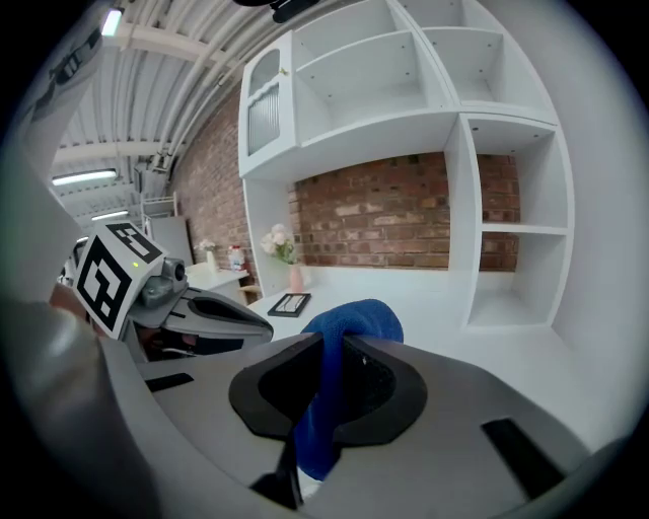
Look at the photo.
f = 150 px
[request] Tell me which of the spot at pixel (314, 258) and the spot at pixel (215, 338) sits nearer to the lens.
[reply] spot at pixel (215, 338)
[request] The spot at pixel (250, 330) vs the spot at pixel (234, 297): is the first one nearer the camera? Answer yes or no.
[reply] yes
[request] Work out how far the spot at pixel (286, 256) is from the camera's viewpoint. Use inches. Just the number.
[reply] 23.5
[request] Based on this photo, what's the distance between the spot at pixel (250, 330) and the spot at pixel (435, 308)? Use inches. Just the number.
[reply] 19.2
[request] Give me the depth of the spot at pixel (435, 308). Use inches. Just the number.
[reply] 15.8
